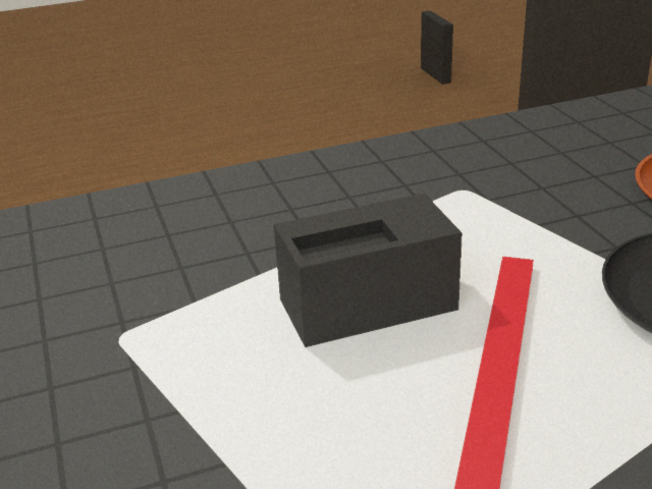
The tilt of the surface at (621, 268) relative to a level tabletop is 23 deg.
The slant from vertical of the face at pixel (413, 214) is 90 deg.
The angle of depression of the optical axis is 32 deg.
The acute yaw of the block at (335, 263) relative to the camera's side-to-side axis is 19 deg.
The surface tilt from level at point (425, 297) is 90 deg.
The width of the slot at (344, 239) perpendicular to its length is 3.2 cm.
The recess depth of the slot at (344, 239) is 1.1 cm.
